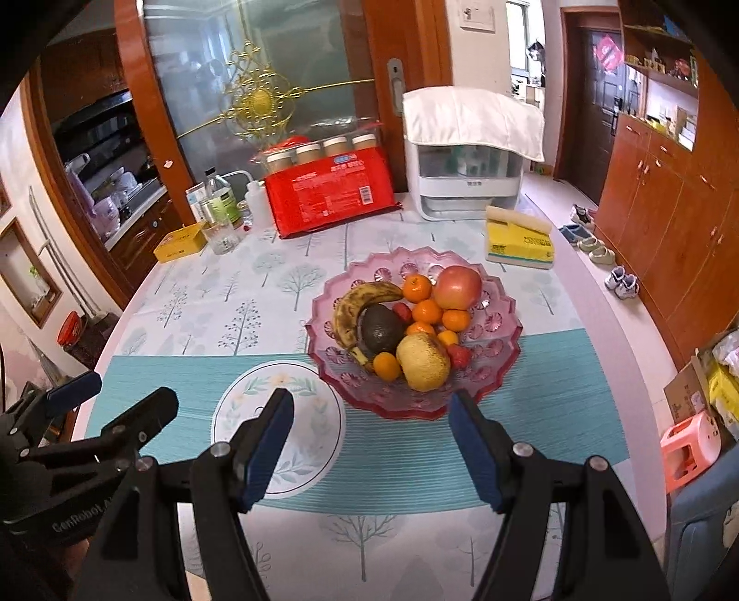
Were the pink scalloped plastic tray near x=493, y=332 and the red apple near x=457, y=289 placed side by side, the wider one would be the pink scalloped plastic tray.
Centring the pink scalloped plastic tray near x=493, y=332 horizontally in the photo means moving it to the left.
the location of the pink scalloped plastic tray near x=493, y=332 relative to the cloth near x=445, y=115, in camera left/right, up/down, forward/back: 1.0 inches right, 15.6 inches down and 2.5 inches back
